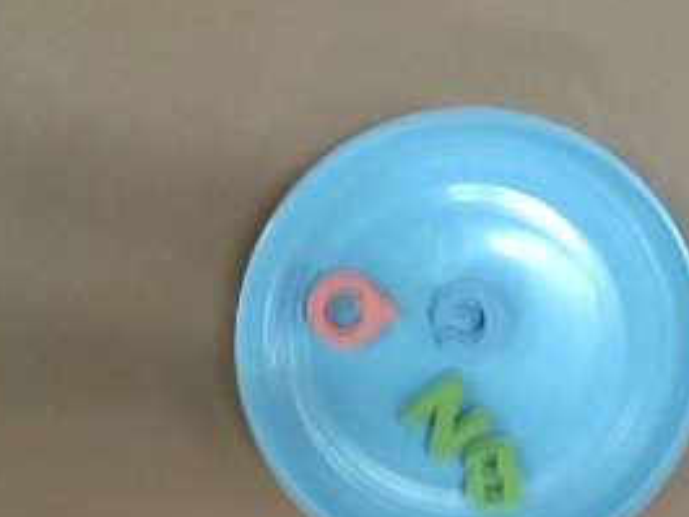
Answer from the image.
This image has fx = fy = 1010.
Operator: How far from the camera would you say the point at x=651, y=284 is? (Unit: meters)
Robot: 0.416 m
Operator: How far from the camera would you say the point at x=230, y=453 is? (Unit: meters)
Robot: 0.456 m
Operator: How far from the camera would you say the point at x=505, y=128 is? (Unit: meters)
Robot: 0.414 m
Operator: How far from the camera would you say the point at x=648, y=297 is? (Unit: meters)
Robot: 0.417 m
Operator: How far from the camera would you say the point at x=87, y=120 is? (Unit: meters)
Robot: 0.449 m
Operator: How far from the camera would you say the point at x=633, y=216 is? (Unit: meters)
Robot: 0.412 m
